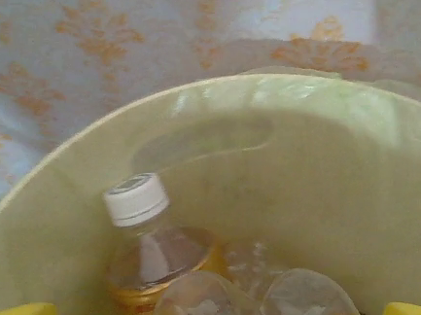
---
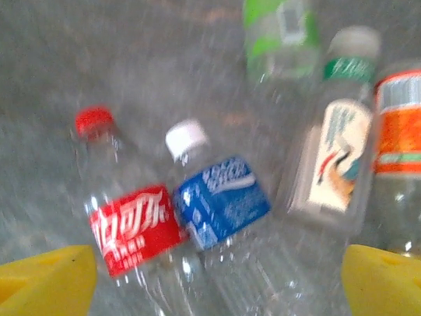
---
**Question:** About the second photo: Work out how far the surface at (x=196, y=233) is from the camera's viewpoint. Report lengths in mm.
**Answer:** 208 mm

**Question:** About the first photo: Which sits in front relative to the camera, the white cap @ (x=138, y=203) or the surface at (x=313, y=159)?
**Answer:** The white cap @ (x=138, y=203)

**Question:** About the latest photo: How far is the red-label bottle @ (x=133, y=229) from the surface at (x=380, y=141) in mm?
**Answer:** 189 mm

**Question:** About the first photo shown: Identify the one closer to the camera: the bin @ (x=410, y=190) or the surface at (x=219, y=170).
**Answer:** The bin @ (x=410, y=190)

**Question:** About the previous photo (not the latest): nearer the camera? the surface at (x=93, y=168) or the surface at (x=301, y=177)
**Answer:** The surface at (x=93, y=168)

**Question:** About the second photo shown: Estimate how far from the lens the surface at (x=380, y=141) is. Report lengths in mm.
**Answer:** 224 mm

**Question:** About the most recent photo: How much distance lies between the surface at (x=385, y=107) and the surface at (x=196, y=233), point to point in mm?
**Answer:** 168 mm

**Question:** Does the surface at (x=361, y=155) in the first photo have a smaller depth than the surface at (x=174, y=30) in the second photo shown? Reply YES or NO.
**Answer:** YES

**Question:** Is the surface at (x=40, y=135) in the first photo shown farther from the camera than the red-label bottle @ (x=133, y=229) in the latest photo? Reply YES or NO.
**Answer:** YES

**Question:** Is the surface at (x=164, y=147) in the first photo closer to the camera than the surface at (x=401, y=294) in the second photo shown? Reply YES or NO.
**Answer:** NO

